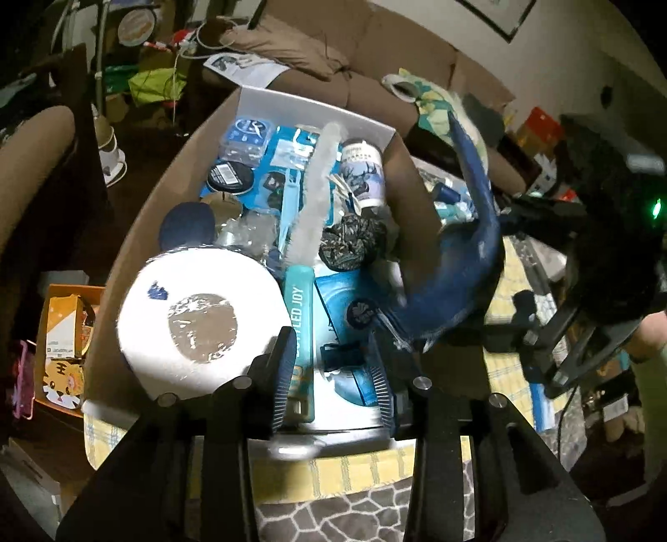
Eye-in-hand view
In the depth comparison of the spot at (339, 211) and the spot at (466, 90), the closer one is the spot at (339, 211).
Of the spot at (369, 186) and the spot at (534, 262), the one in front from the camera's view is the spot at (369, 186).
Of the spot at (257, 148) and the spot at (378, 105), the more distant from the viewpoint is the spot at (378, 105).
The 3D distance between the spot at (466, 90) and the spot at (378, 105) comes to 85cm.
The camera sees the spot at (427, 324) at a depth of 13cm.
